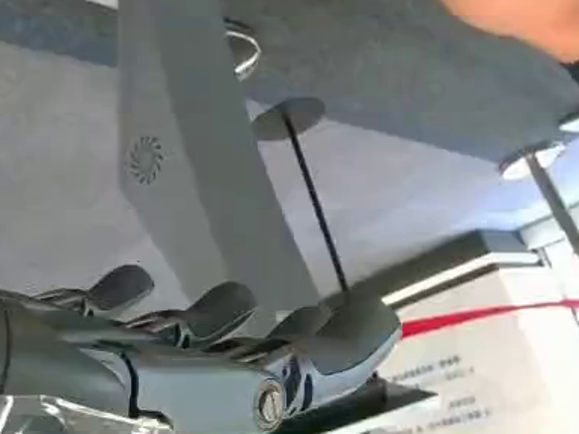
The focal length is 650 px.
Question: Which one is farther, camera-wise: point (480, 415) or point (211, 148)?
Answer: Point (480, 415).

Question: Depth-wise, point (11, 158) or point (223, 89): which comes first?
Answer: Point (223, 89).

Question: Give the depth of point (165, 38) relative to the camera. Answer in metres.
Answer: Approx. 1.20 metres.

